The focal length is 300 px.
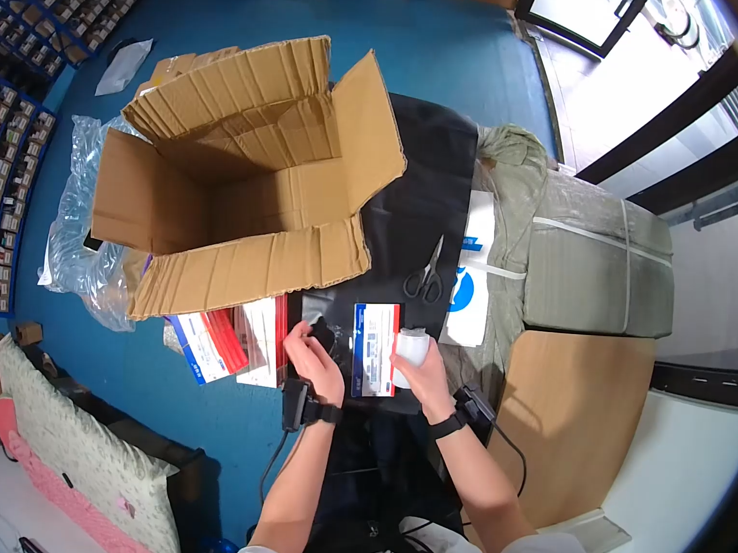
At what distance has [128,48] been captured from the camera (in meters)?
1.114

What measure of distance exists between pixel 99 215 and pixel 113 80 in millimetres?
2183

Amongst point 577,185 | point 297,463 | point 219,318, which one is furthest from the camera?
point 577,185

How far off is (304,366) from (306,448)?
0.122m

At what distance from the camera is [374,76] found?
9.58 inches

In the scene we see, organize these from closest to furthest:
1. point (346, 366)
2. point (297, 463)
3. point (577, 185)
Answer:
1. point (297, 463)
2. point (346, 366)
3. point (577, 185)

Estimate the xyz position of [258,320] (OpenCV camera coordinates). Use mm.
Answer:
(-166, 69, 428)

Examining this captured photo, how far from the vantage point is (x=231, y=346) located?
0.396 metres

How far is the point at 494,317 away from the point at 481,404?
17.5 centimetres

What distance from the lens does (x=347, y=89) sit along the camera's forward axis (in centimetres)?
27.8

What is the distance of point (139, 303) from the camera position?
0.840 ft

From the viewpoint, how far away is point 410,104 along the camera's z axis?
1.692ft

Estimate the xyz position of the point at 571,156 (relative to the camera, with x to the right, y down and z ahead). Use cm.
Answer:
(113.7, -62.4, 126.0)

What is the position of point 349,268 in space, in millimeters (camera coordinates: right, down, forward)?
(-16, -6, 243)

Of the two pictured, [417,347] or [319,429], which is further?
[417,347]

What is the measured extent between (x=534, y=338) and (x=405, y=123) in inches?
18.20

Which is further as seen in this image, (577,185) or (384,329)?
(577,185)

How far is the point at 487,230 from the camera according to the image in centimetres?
51.0

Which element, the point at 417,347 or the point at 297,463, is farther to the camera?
the point at 417,347

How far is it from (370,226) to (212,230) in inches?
10.51

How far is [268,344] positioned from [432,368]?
0.821 feet

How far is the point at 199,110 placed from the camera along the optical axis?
0.932 feet

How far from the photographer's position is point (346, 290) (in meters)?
0.486
